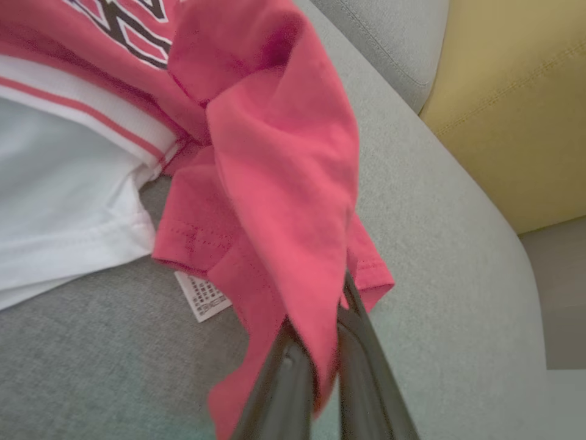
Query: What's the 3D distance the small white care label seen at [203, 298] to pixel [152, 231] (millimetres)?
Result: 40 mm
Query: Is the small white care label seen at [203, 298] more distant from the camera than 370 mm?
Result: no
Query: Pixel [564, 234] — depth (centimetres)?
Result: 49 cm
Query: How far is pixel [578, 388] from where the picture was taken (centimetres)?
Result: 47 cm
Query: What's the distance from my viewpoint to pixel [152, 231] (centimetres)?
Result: 14 cm
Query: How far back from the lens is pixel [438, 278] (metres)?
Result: 0.29 m
